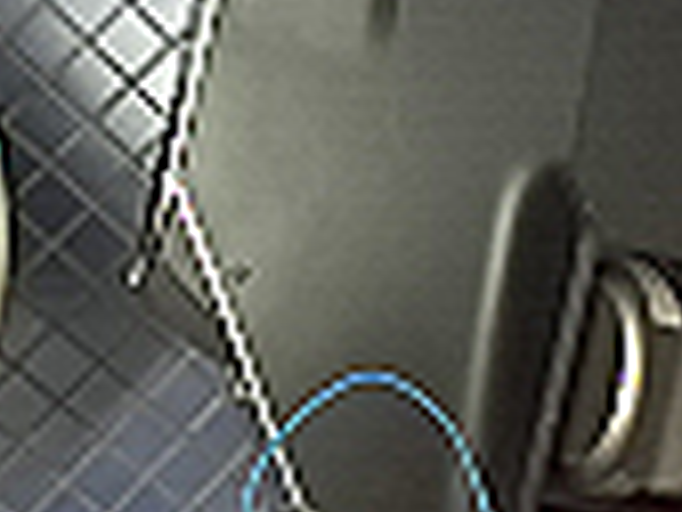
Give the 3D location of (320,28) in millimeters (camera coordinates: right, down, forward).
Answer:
(-11, -130, 417)

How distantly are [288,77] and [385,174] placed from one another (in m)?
0.077

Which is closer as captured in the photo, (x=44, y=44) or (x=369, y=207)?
(x=369, y=207)

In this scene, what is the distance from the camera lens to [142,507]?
2.326ft

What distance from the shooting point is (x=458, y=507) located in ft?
1.338

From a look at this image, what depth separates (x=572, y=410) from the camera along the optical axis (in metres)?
0.383

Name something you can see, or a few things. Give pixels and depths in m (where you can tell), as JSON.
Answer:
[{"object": "dark blue checked floor", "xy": [85, 44], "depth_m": 0.673}, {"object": "thin blue cable", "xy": [377, 377]}]

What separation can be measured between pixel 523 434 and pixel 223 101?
0.805 ft

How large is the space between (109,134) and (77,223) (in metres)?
0.087

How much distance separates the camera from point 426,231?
0.419 m

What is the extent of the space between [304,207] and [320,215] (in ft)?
0.033

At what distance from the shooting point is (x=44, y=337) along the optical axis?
2.253 feet

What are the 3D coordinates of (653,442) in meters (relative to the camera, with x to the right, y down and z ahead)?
(0.147, 0.088, 0.332)

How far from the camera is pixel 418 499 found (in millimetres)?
405

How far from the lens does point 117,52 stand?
678 mm

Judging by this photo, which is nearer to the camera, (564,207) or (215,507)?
(564,207)

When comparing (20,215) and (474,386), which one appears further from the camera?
(20,215)

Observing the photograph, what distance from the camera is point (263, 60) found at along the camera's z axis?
1.343ft
